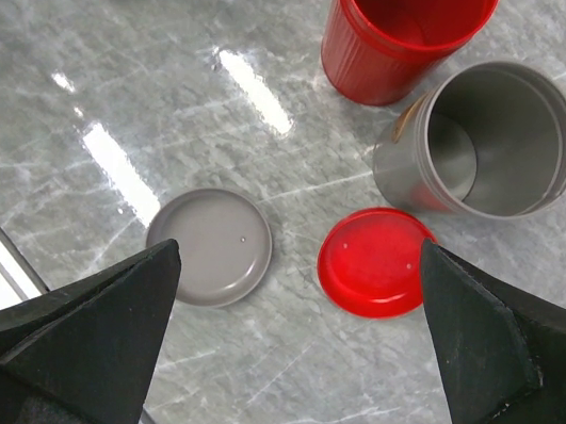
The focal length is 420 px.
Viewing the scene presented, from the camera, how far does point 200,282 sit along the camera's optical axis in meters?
0.40

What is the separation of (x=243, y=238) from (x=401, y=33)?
254mm

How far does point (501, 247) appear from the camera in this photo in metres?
0.41

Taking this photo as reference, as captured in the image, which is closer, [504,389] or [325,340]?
[504,389]

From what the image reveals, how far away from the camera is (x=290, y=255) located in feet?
1.36

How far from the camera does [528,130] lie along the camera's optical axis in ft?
0.99

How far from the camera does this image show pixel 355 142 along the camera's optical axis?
411 mm

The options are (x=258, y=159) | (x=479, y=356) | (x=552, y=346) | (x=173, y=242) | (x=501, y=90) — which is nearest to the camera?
(x=552, y=346)

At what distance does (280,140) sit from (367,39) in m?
0.16

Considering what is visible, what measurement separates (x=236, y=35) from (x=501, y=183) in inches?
11.25

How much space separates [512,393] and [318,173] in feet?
1.13

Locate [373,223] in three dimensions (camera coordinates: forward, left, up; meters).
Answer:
(0.381, -0.083, -0.010)

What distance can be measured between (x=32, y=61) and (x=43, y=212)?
0.15 m

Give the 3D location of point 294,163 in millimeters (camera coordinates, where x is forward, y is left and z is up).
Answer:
(412, -12, 48)

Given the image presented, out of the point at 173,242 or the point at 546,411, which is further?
the point at 173,242

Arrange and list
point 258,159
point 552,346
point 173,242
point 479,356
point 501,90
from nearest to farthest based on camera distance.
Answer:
point 552,346
point 479,356
point 173,242
point 501,90
point 258,159

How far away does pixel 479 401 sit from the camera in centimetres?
9.2

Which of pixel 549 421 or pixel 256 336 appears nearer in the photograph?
pixel 549 421

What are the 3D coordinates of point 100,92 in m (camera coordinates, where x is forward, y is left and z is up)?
(0.412, 0.176, 0.116)

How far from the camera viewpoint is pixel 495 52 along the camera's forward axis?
409 mm

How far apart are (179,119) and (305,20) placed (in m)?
0.16

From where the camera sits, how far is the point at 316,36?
1.346 ft

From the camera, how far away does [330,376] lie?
41.5 cm
